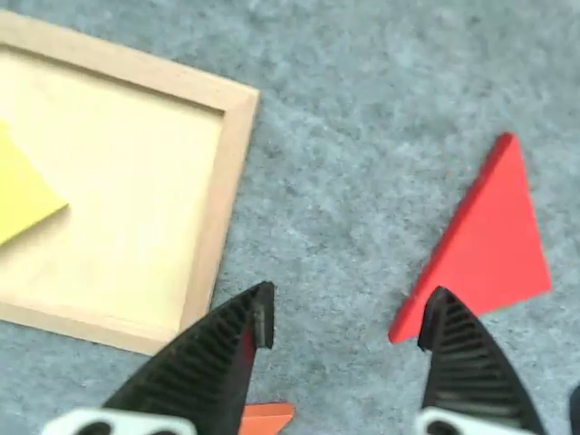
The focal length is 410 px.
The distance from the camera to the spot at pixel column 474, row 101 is 0.143 metres.
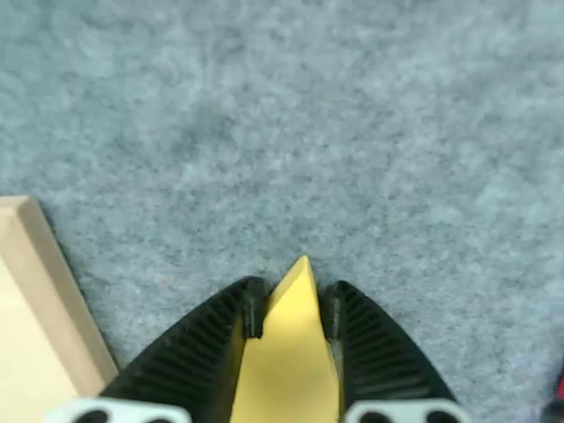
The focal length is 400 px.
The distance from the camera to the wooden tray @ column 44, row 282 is 0.105 metres.
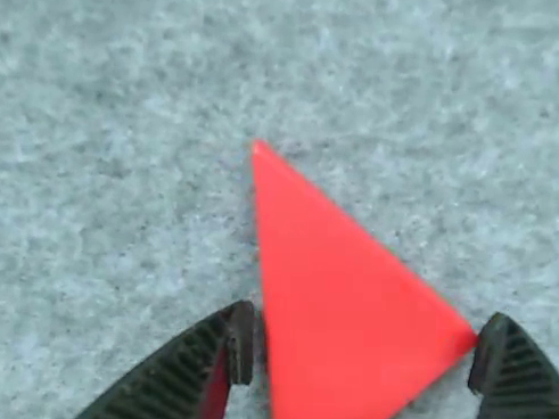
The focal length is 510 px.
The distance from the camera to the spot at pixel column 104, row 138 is 0.110 metres.
